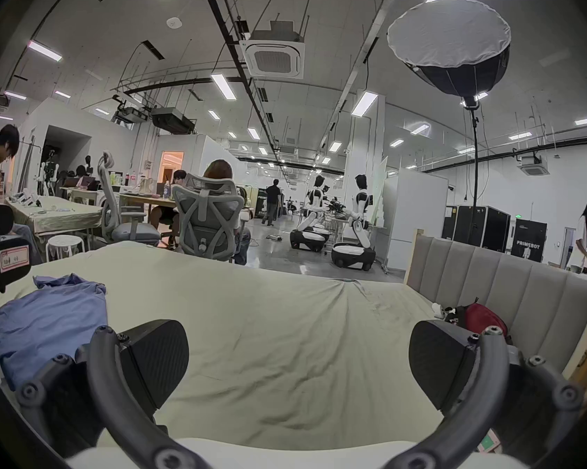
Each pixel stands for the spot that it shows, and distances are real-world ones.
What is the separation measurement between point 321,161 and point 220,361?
25.563 feet

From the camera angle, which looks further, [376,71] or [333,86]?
[333,86]

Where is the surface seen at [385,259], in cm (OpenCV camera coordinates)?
(154.9, 44.3, 309.7)

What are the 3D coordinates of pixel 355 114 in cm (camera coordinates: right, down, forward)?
(154.3, -301.9, 424.5)

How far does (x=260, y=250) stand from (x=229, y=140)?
6.01 metres

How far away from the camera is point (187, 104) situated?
5.67m

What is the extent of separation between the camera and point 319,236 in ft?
13.01

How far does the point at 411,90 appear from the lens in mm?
4059

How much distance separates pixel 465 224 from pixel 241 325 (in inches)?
178.44

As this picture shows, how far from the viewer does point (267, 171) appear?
7486 mm

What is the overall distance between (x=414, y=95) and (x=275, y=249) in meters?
6.06

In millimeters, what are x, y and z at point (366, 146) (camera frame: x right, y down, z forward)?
(2262, -2727, 5510)

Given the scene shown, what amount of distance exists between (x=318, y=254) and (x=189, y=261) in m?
2.90

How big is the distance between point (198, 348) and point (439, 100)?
724.0 centimetres

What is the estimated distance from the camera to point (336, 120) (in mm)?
6238

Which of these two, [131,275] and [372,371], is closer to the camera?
[372,371]

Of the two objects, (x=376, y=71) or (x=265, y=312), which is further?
(x=376, y=71)

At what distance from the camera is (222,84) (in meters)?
3.39

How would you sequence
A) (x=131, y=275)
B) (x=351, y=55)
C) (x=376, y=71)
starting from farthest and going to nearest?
(x=376, y=71) > (x=351, y=55) > (x=131, y=275)

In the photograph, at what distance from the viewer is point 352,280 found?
1163 mm

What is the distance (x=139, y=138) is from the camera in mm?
5311

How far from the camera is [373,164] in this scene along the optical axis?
552.7 cm

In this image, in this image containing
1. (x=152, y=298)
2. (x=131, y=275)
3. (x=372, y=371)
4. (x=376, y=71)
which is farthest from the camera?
(x=376, y=71)
